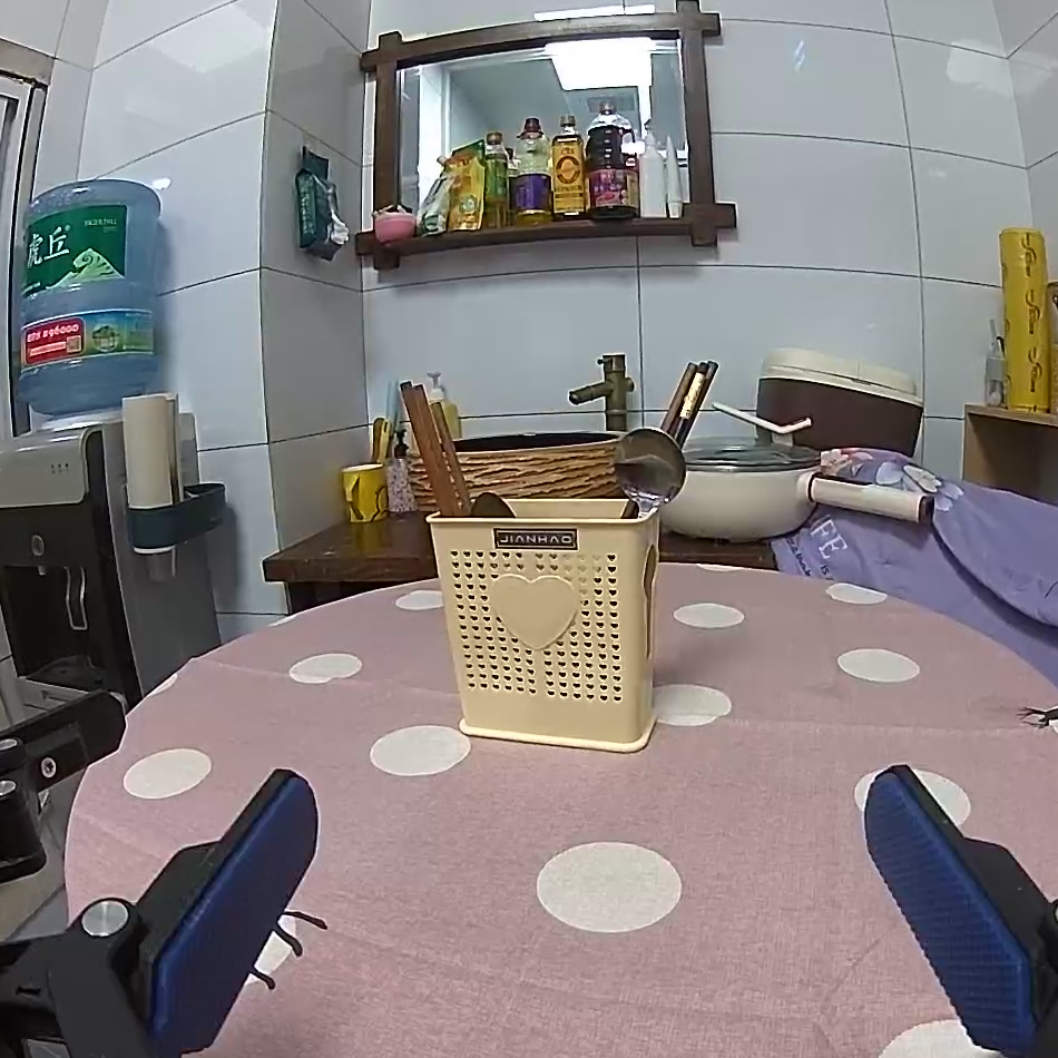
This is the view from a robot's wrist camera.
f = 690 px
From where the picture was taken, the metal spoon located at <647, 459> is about 0.410 meters away.
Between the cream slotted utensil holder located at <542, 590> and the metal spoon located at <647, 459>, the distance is 0.103 meters.
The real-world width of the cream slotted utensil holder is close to 0.137 meters.
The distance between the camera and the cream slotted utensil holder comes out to 0.423 meters.
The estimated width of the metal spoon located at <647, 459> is 0.043 meters.
